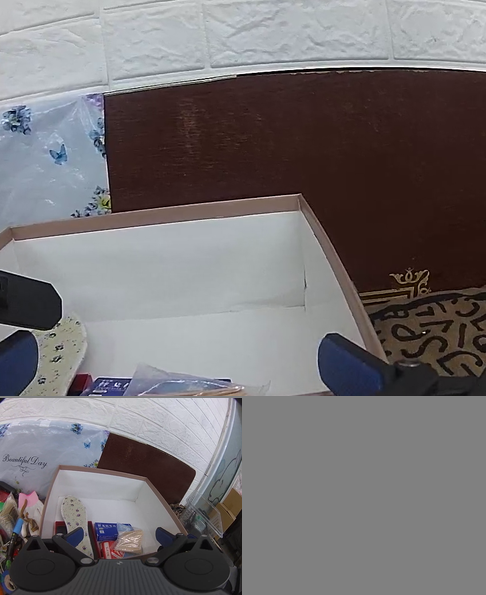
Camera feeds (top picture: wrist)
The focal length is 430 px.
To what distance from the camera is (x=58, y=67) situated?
1.316 feet

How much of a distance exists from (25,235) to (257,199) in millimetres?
231

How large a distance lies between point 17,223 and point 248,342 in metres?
0.263

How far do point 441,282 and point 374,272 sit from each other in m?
0.087

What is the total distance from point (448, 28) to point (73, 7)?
40.9 centimetres

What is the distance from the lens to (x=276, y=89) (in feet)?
1.281

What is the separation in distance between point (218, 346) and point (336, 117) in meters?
0.238

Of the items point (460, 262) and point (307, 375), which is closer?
point (307, 375)

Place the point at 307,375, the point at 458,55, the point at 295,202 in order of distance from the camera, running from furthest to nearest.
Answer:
the point at 458,55, the point at 295,202, the point at 307,375

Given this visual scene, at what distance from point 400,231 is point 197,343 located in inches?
9.17

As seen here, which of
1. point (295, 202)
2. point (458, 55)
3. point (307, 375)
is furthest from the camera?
point (458, 55)

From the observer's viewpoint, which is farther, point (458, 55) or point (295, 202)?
point (458, 55)

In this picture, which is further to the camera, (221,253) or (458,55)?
(458,55)

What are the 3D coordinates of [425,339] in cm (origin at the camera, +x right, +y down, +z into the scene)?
(16.8, 12.1, 34.5)

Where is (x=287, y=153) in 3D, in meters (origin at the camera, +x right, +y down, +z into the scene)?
(0.042, -0.042, 0.402)

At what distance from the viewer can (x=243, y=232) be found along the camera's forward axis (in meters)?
0.381

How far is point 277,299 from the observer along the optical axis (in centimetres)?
40.0

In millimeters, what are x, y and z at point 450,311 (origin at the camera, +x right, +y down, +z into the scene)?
(211, 107, 383)

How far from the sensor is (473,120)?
0.405m

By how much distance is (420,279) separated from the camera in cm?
43.6

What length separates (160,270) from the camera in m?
0.386

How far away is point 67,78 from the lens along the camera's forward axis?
40.4cm

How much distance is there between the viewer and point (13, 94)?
0.401 metres
